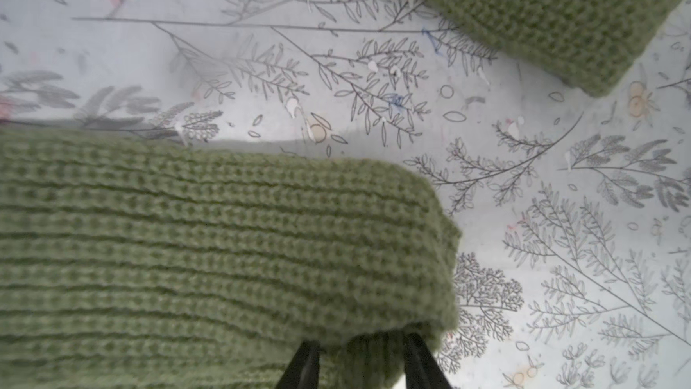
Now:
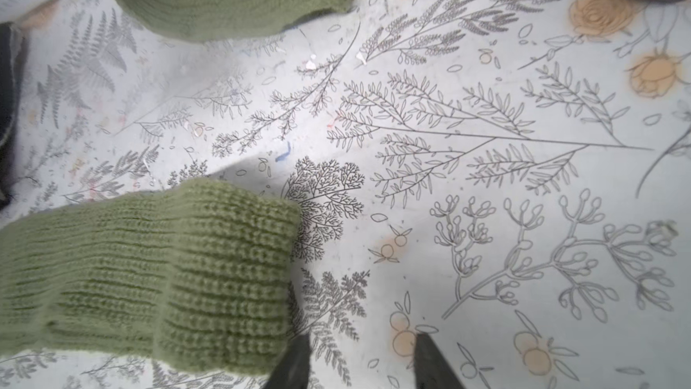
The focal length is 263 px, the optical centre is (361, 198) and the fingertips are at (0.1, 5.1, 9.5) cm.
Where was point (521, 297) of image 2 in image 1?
out of view
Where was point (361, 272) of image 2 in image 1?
out of view
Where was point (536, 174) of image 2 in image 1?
[637, 344]
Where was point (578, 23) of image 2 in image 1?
out of view
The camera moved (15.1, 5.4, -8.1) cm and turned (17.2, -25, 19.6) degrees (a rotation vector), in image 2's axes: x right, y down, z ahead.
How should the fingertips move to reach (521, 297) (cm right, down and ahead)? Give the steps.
In image 1: out of view, so can't triangulate
Depth by eye: about 12.3 cm
Right of the camera: about 7.5 cm
Down from the camera: about 4.3 cm
Offset = (right, down, depth) - fingertips = (7.5, 4.3, 12.3) - (0.1, 5.1, 9.5) = (7.4, -0.8, 2.8) cm
If I closed now, would that point be between the fingertips? no
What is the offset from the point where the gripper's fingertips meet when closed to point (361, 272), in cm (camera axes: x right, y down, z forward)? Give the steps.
In image 1: out of view, so can't triangulate
Depth by eye: about 14.5 cm
Right of the camera: about 0.0 cm
Down from the camera: about 3.8 cm
Offset = (right, down, depth) - fingertips = (0.0, 3.8, 14.5) - (0.1, 5.1, 9.5) = (-0.1, -1.3, 5.0) cm
If I closed now, would that point be between the fingertips? no
